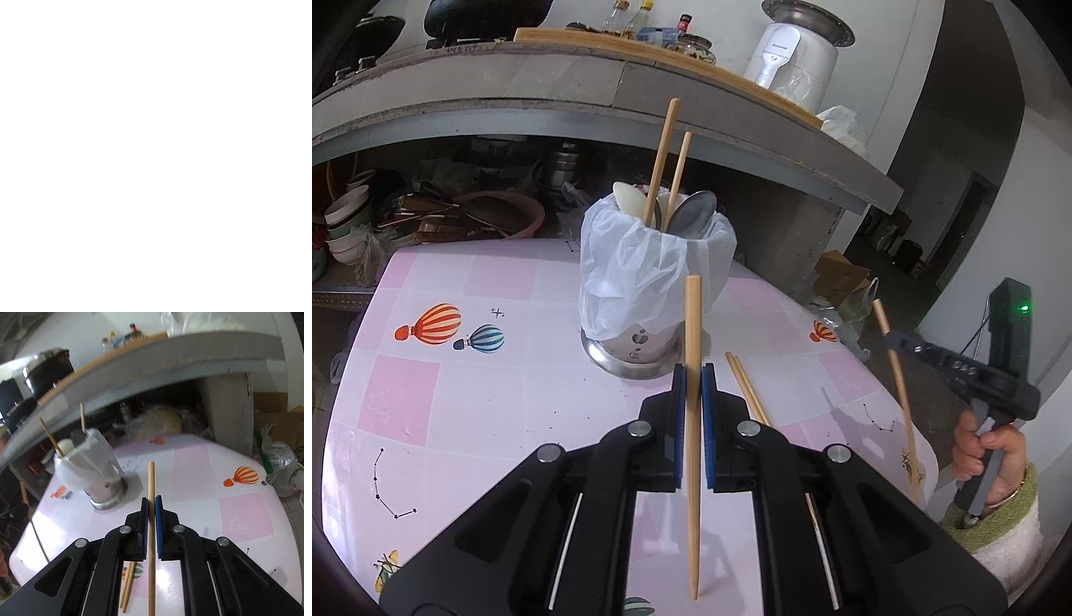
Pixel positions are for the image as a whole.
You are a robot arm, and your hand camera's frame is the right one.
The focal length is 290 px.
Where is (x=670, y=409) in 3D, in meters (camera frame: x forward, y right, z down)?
(0.090, -0.008, 0.035)

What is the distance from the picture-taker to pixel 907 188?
3517 mm

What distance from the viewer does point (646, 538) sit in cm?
17.3

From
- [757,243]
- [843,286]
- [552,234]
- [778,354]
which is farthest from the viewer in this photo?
[843,286]

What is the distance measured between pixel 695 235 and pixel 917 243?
4.907m

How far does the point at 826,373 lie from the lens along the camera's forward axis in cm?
40.4

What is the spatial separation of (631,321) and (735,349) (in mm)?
192

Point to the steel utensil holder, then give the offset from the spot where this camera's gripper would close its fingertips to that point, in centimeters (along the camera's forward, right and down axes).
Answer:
[639,347], offset (15.0, -5.3, 1.0)

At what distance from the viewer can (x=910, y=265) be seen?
3.564 metres

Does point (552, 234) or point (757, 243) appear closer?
point (552, 234)

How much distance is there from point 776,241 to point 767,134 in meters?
0.269

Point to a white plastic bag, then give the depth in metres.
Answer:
(646, 264), 0.205 metres

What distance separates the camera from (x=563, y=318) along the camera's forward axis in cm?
32.5

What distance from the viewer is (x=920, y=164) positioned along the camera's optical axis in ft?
10.358

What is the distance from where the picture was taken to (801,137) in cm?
35.4

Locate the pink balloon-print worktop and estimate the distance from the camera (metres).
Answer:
(454, 407), 0.189 metres

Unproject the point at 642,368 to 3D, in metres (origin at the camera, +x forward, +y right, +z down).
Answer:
(0.300, -0.054, 0.071)

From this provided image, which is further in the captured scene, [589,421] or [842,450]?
[589,421]

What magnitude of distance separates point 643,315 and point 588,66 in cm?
26.7

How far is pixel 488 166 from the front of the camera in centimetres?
53.2
